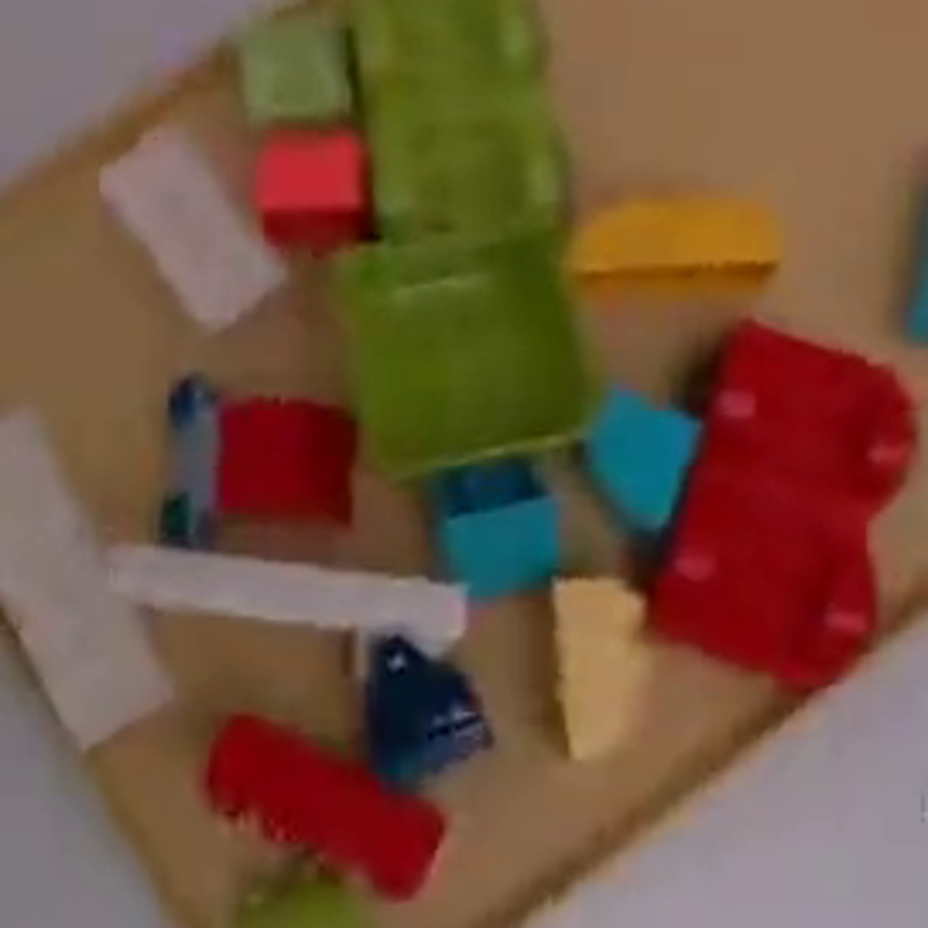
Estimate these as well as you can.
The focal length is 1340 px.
Input: Starting above the pale yellow block at x=604, y=666, does the gripper need to move left in the image to reach the red car?
Output: no
Input: Using screen coordinates where y increases downward, is the dy needed to move a cursor from the pale yellow block at x=604, y=666 to the red car negative or positive?
Output: negative
Input: Numbering the items starting from the image's right edge, which gets number 1, the red car or the pale yellow block at x=604, y=666?
Output: the red car
Input: Starting a slow upward pan at the bottom of the picture, which would a viewer see before the other: the dark blue block at x=426, y=717 or the red car?
Output: the dark blue block
